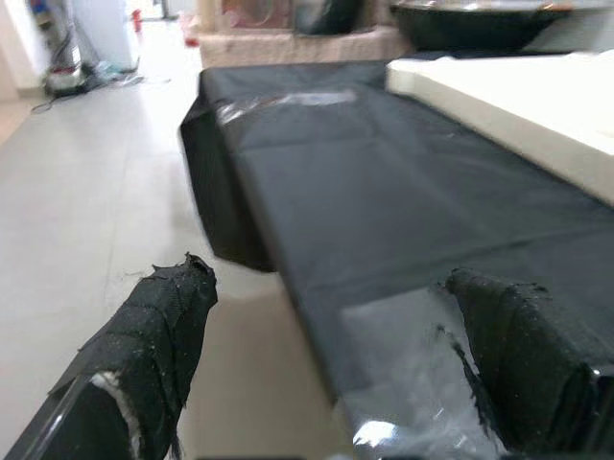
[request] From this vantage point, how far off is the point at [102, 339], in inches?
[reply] 2.6 inches
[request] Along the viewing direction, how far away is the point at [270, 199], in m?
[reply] 0.317 metres
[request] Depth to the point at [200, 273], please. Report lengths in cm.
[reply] 9.6 centimetres
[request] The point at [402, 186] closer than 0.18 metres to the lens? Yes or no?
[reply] No
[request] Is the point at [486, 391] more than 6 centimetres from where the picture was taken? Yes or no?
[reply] Yes
